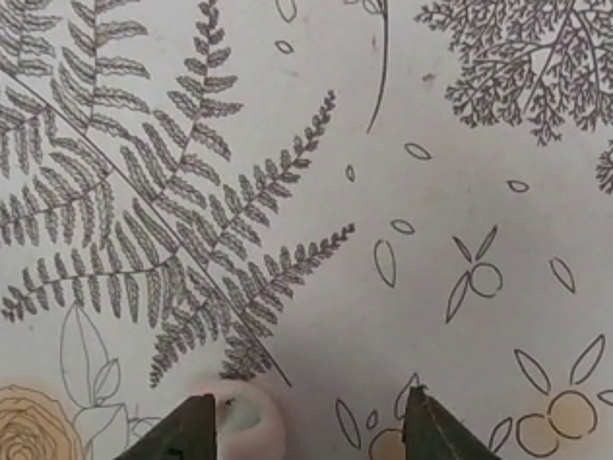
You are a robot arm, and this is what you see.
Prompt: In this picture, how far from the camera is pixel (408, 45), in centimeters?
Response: 16.0

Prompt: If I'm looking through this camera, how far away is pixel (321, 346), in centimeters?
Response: 16.4

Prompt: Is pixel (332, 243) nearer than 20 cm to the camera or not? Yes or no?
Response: yes

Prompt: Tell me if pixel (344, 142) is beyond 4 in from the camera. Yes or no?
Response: yes

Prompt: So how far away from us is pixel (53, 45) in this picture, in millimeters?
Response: 189

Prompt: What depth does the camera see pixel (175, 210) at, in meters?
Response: 0.177

